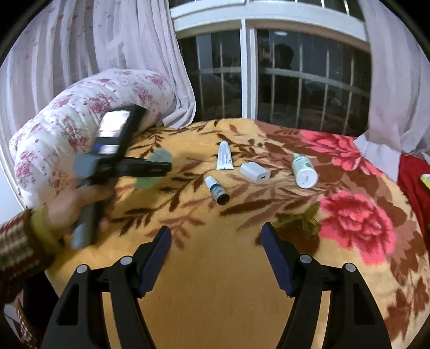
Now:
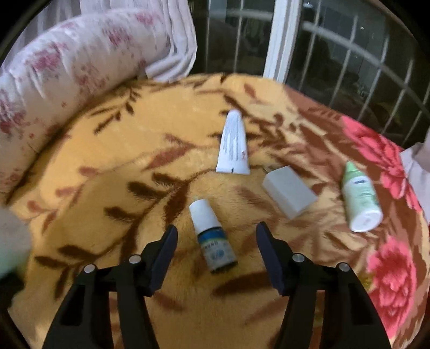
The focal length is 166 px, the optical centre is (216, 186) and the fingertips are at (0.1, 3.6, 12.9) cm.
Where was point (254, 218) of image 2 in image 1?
[236, 184]
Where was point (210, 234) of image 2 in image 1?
[214, 185]
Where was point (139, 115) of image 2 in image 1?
[166, 149]
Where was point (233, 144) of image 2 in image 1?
[224, 156]
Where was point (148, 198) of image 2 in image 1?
[184, 182]
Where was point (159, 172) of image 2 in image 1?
[187, 172]
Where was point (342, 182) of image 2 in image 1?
[292, 165]
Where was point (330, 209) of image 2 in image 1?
[284, 179]
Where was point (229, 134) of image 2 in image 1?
[221, 152]
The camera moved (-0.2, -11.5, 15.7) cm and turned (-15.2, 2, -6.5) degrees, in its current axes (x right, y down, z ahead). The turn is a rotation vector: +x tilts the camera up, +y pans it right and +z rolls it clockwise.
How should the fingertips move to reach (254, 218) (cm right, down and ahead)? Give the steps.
In image 1: (236, 184)
Lens distortion: small
With the camera's turn undone = (236, 184) rotated by (15.2, -2, 6.5) degrees = (233, 141)
Disparity in y = 141 − 218 = -77 px
Pixels from centre = 141 − 186 = -45 px
Depth = (focal length × move down − pixels from centre × move ahead) ÷ disparity = (166 × (-11.5) − (-45) × 15.7) ÷ (-77) = (-1909 − (-706.5)) ÷ (-77) = -1202.5 ÷ (-77) = 15.6 cm
Right of the camera ≈ 3.7 cm
Down from the camera ≈ 3.1 cm
From the fingertips = (right, down, depth) − fingertips = (3.7, 3.1, 15.6) − (0.1, 3.6, 12.9) = (3.6, -0.5, 2.7) cm
Between the fingers? no
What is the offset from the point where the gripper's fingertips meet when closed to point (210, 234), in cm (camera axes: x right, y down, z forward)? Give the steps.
In image 1: (214, 185)
Lens distortion: small
With the camera's turn undone = (214, 185) rotated by (15.2, -2, 6.5) degrees = (211, 139)
Disparity in y = 139 − 234 = -95 px
Pixels from centre = 139 − 186 = -47 px
Depth = (focal length × move down − pixels from centre × move ahead) ÷ disparity = (166 × (-11.5) − (-47) × 15.7) ÷ (-95) = (-1909 − (-737.9)) ÷ (-95) = -1171.1 ÷ (-95) = 12.3 cm
Right of the camera ≈ -0.5 cm
Down from the camera ≈ 3.7 cm
From the fingertips = (right, down, depth) − fingertips = (-0.5, 3.7, 12.3) − (0.1, 3.6, 12.9) = (-0.6, 0.1, -0.6) cm
Between the fingers? yes
